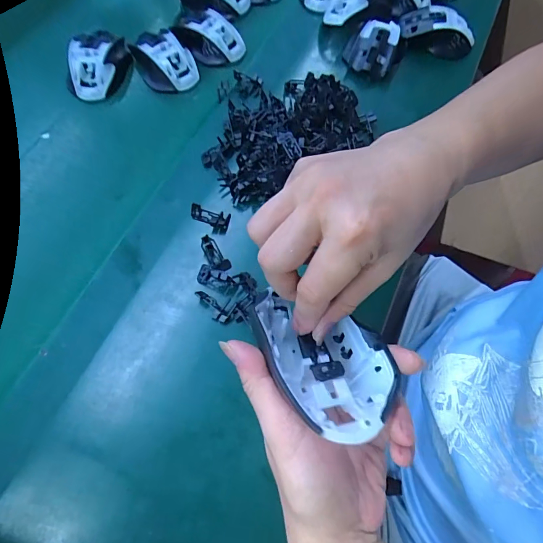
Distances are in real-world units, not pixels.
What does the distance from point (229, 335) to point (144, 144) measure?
0.283 m

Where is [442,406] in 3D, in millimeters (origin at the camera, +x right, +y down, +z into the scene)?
(140, 111, 299)

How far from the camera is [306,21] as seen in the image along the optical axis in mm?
610

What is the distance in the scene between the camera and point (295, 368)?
245 millimetres

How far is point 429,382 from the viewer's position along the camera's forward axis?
0.323m

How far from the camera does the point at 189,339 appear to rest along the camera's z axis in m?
0.371

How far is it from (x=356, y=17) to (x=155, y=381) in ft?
1.846

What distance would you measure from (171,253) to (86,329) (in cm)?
11.7

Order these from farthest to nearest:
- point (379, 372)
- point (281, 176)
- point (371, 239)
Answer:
1. point (281, 176)
2. point (379, 372)
3. point (371, 239)

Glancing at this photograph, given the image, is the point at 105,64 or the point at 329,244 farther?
the point at 105,64

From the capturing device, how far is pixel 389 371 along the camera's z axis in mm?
221

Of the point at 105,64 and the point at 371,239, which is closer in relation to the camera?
the point at 371,239

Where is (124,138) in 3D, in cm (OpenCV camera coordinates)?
(-19.6, -17.7, 48.6)

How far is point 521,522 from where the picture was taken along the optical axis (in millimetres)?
219

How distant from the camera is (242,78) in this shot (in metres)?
0.513

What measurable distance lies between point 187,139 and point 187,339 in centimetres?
27.1

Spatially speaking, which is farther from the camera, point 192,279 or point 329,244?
point 192,279

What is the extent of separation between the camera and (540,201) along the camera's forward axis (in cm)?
54.4

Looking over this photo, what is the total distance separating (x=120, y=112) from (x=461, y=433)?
1.803 ft

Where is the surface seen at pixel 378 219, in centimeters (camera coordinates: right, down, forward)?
(5.7, -2.8, 19.4)

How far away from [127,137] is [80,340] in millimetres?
275

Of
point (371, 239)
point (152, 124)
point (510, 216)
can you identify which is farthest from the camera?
point (510, 216)

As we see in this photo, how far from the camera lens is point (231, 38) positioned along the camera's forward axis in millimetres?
555
